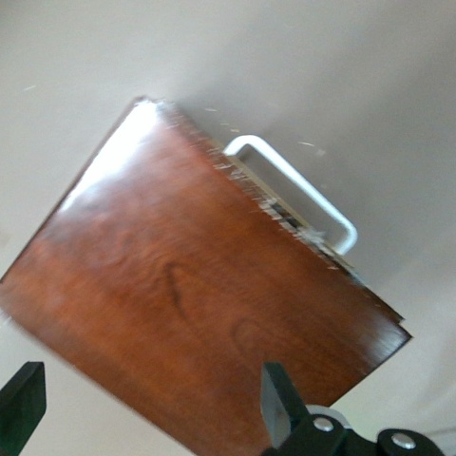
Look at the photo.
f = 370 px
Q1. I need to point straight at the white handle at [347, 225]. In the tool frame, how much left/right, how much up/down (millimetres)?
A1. right: 193 mm, then up: 49 mm

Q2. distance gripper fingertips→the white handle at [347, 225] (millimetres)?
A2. about 309 mm

